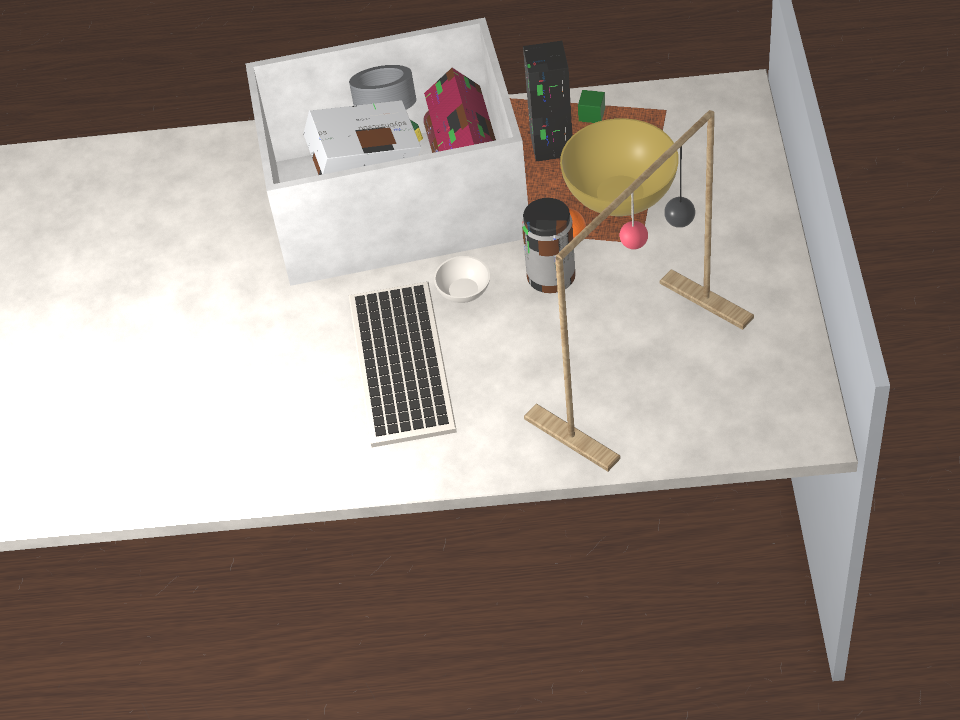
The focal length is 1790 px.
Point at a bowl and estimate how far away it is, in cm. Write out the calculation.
Position in the image: (462, 279)
Opposite edges: (434, 279), (489, 279)
Size in pixels = 489 - 434 = 55 px
Real size ≈ 8.8 cm
Depth = focal length × real size / size in pixels = 1790 × 8.8 / 55 = 286.4 cm
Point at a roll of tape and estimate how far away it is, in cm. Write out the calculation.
Position in the image: (383, 85)
Opposite edges: (350, 87), (413, 87)
Size in pixels = 413 - 350 = 63 px
Real size ≈ 10.1 cm
Depth = focal length × real size / size in pixels = 1790 × 10.1 / 63 = 287.0 cm
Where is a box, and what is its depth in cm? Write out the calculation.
Position in the image: (359, 136)
Opposite edges: (307, 144), (410, 124)
Size in pixels = √((410 - 307)² + (144 - 124)²) = 105 px
Real size ≈ 16.5 cm
Depth = focal length × real size / size in pixels = 1790 × 16.5 / 105 = 281.3 cm
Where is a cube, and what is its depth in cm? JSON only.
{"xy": [591, 106], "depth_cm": 304.9}
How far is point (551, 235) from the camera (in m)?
2.737
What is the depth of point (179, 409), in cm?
275.8
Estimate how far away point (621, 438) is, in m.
2.654
